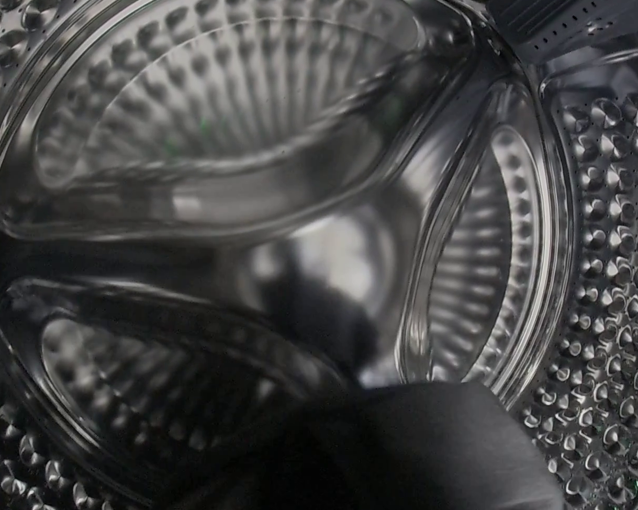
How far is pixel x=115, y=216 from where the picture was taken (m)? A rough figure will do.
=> 0.14 m
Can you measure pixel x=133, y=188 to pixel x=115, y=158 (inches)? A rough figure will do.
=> 1 in
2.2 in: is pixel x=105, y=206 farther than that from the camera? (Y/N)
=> Y
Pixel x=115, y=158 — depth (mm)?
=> 142 mm
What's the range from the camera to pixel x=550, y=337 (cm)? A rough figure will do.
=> 22 cm
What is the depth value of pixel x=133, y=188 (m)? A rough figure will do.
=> 0.14 m
